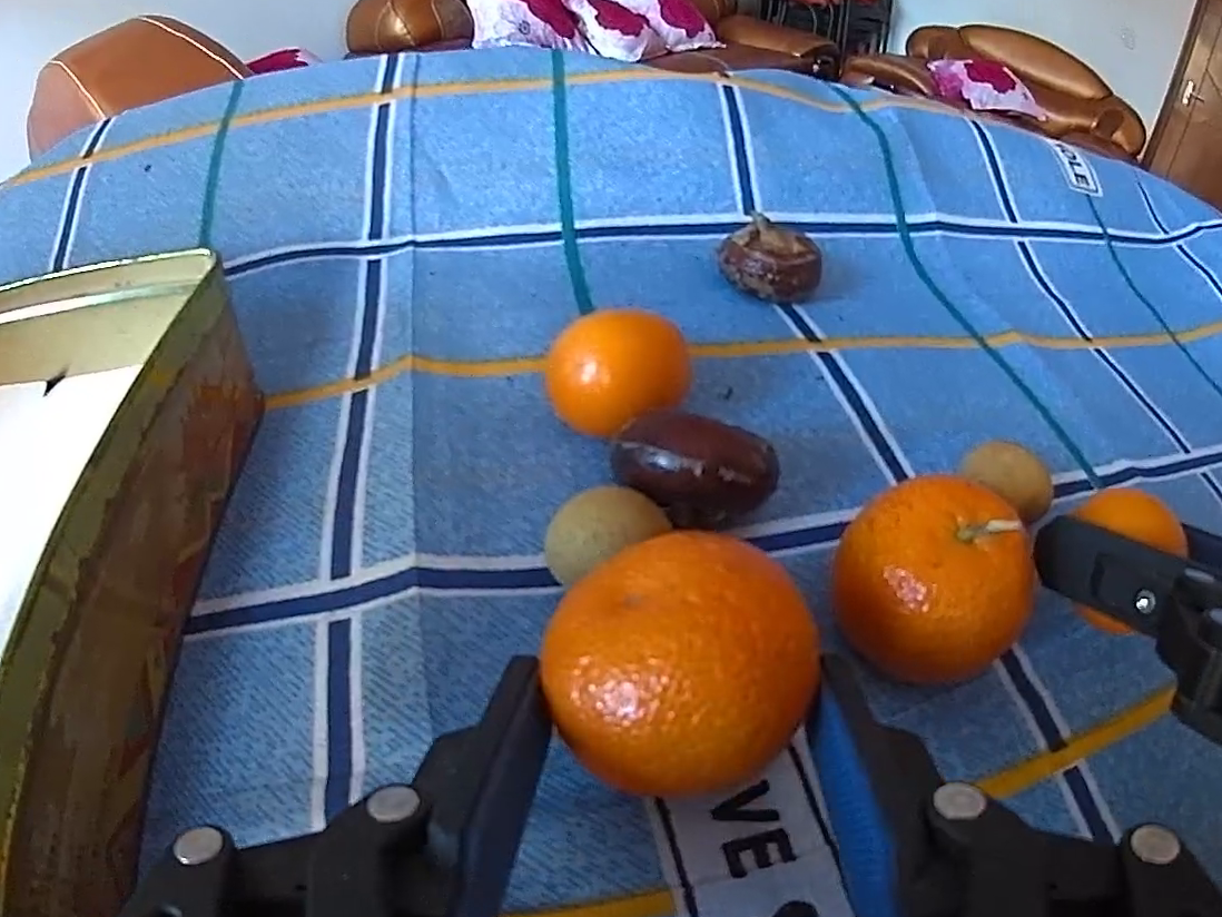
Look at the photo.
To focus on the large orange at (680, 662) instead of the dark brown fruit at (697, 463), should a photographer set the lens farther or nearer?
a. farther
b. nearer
b
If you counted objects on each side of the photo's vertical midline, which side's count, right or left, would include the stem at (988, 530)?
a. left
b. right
b
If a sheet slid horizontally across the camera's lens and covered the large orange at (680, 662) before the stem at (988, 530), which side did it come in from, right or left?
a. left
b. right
a
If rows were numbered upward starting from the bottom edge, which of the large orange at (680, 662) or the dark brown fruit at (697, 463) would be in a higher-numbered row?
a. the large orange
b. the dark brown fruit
b
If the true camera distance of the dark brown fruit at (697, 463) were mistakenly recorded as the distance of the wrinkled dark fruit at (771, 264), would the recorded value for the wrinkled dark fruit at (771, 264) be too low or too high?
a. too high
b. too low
b
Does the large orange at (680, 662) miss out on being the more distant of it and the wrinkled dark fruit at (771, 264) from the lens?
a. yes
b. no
a
